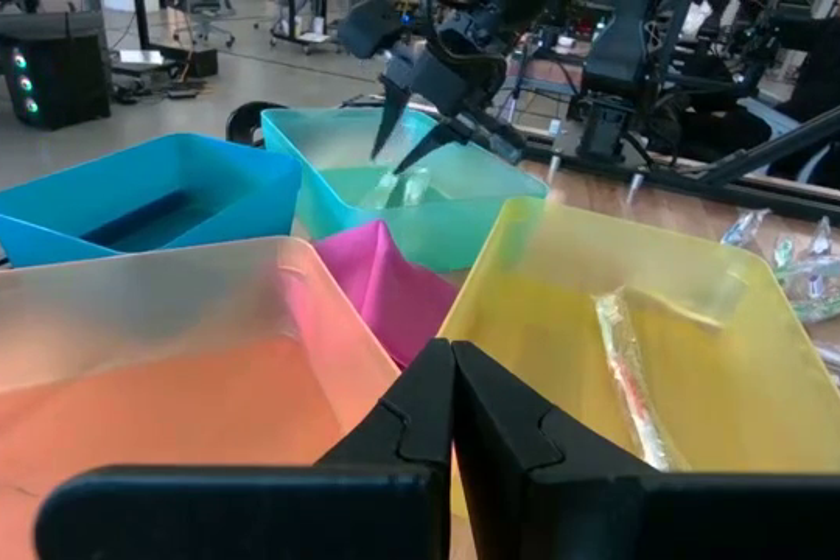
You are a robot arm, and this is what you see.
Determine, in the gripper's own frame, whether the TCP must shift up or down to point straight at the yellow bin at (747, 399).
down
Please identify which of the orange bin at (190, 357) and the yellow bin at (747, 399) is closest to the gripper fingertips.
the orange bin
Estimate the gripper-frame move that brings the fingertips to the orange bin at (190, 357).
5.9 inches left; 4.0 inches down; 7.8 inches forward
